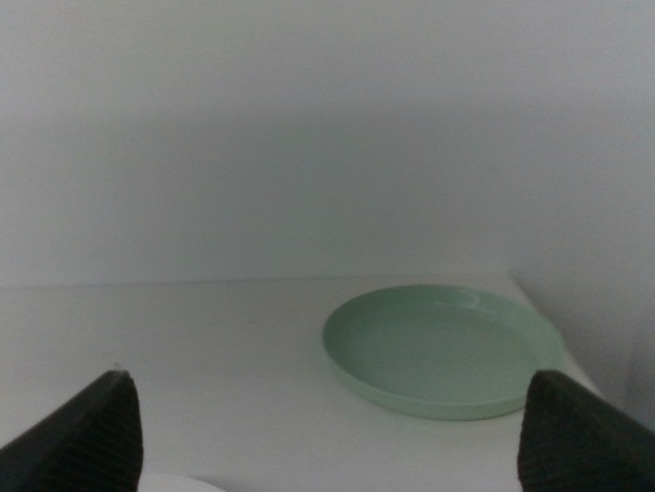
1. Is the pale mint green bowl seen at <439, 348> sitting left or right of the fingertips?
Going by the photo, right.
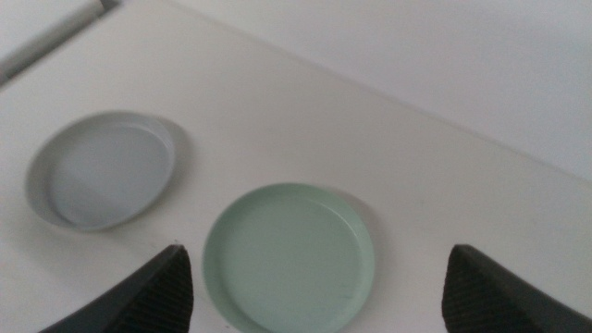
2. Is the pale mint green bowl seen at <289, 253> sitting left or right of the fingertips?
Going by the photo, left.
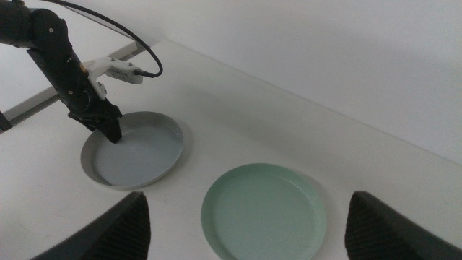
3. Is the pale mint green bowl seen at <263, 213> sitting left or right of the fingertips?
Going by the photo, right.
